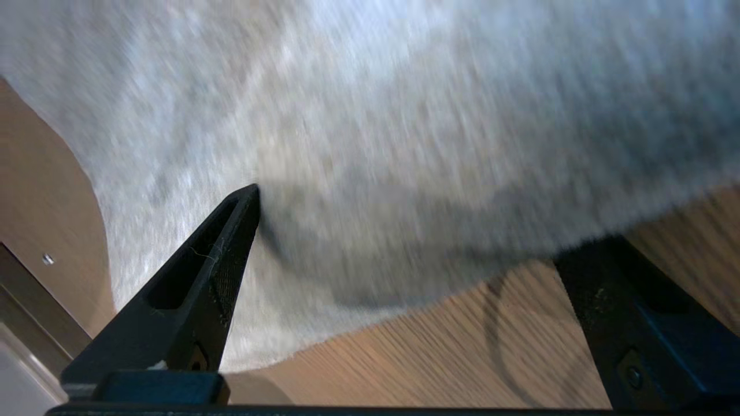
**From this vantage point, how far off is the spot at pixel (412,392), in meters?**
Around 0.208m

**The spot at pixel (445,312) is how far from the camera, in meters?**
Around 0.163m

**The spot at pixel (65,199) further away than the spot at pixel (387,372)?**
Yes

